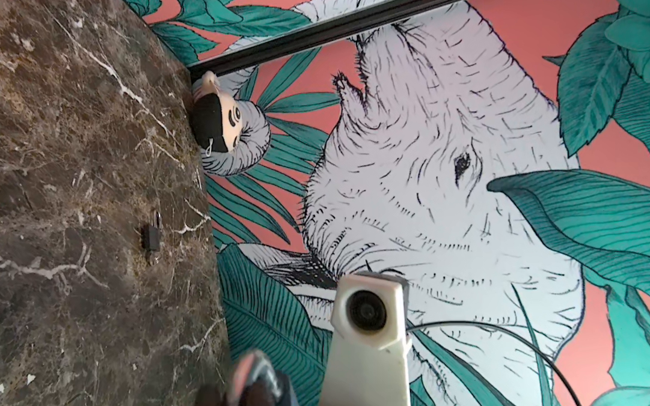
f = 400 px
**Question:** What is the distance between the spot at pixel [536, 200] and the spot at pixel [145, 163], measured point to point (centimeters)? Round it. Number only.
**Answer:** 66

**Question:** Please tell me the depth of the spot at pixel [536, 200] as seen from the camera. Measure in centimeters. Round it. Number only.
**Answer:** 79

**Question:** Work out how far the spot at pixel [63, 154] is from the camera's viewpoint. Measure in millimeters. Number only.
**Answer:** 358

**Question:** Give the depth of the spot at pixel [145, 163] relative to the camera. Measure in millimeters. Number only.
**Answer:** 529

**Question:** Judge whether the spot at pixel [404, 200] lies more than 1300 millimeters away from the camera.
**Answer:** no

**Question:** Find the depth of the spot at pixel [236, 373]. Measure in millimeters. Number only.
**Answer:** 97

